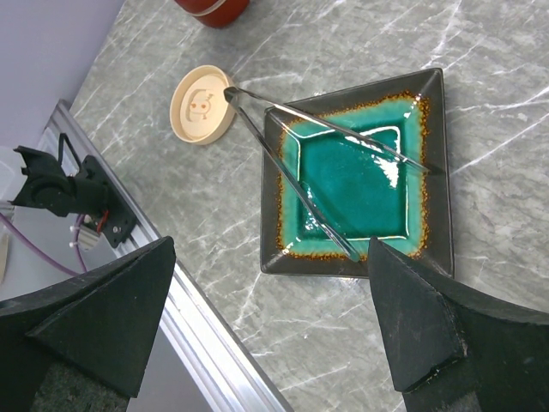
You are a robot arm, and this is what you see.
For this image, determine the depth of the cream lid at pixel <202, 103>. In centimetres, please. 50.9
quick check: the cream lid at pixel <202, 103> left or right of the tool tip left
